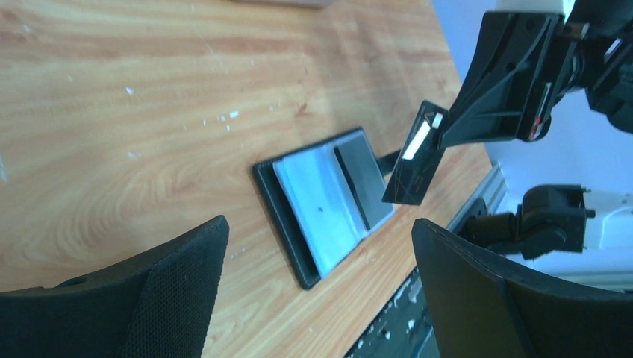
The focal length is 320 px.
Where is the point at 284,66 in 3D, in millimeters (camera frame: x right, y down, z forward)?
(-35, -106, 294)

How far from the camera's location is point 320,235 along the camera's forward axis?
0.26 m

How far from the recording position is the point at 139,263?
89mm

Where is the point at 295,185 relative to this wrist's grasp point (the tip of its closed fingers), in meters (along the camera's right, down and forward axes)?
(-0.020, -0.016, 0.101)

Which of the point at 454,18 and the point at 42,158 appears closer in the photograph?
the point at 42,158

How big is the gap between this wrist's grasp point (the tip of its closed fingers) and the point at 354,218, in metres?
0.15

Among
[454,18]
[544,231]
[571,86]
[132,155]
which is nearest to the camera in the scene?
[132,155]

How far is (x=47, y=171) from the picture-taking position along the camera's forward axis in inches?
6.08

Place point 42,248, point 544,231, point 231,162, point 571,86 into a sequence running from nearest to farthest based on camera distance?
point 42,248
point 231,162
point 571,86
point 544,231

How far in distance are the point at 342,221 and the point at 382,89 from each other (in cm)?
21.2

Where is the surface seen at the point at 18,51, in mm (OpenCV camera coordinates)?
(-150, -65, 158)

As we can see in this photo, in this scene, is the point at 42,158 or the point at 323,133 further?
the point at 323,133

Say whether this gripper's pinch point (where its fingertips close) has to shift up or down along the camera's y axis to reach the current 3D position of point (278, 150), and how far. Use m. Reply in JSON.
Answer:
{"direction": "up", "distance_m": 0.045}

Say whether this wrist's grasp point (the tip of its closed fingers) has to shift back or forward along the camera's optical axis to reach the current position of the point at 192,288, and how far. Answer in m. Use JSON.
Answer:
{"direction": "back", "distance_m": 0.042}

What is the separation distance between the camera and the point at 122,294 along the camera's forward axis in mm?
70

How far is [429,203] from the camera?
436 millimetres

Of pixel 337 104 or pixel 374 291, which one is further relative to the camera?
pixel 337 104

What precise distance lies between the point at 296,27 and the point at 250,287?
24.8cm

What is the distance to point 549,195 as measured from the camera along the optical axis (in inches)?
16.55

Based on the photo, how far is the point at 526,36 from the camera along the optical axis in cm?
24.9

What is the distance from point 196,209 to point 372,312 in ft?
0.63

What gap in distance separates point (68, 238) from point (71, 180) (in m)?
0.03

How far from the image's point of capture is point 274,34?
11.57 inches

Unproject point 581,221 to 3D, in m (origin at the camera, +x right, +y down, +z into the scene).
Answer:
(0.308, 0.047, 0.379)

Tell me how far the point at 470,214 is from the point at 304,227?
1.212 ft

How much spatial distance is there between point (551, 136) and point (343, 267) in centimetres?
62.3

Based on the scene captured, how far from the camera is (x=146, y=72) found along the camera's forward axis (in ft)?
0.66
